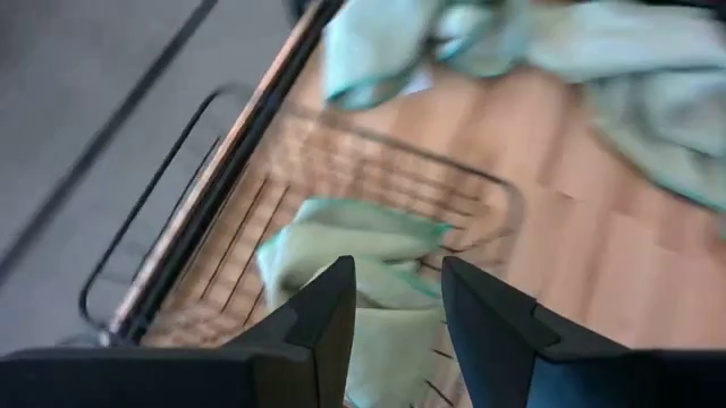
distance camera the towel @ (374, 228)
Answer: roughly 0.372 meters
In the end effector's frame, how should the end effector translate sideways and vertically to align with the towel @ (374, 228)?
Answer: left: 0.002 meters, down: 0.091 meters
